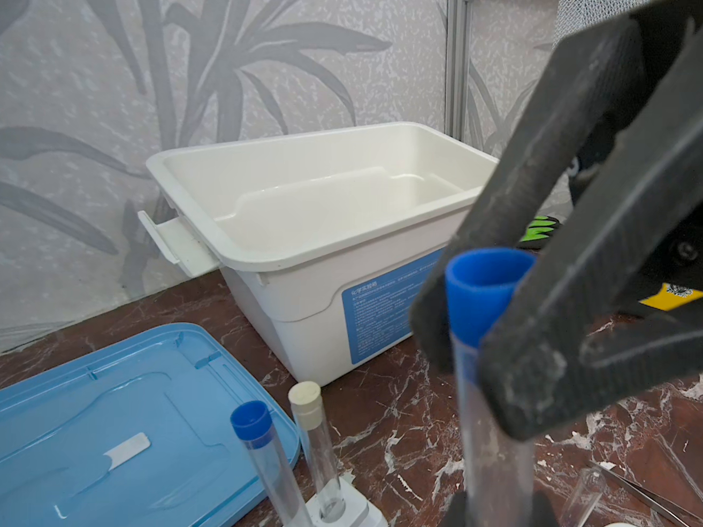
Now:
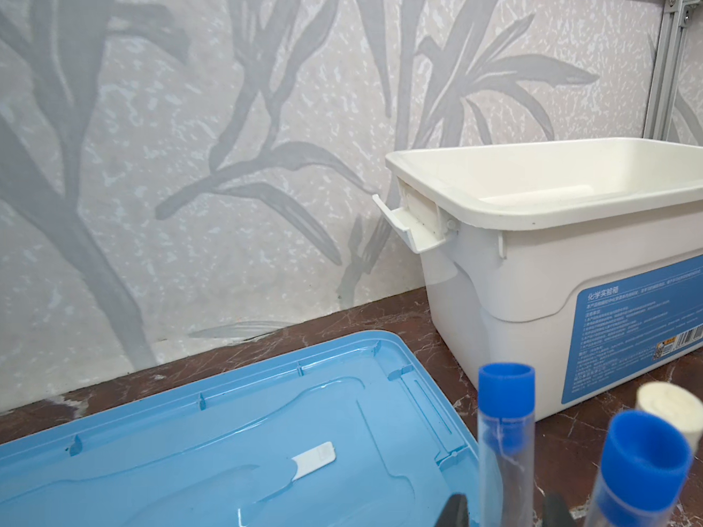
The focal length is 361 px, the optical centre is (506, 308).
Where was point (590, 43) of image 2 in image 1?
[377, 10]
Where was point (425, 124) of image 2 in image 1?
[194, 99]
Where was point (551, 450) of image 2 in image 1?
[345, 399]
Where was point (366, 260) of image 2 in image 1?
[151, 246]
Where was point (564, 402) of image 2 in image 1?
[355, 362]
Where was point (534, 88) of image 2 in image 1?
[321, 56]
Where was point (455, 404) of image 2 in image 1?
[263, 379]
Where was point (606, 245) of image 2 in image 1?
[355, 260]
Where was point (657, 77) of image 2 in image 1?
[452, 44]
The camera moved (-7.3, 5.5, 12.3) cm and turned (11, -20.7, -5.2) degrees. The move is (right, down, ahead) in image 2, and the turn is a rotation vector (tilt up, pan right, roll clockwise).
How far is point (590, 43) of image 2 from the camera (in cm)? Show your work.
Same point in image 1: (377, 10)
Lens distortion: small, but non-square pixels can throw off triangulation
Depth by eye ≈ 57.2 cm
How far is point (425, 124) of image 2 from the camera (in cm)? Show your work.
Same point in image 1: (194, 99)
Lens distortion: small, but non-square pixels can throw off triangulation
Depth by eye ≈ 46.8 cm
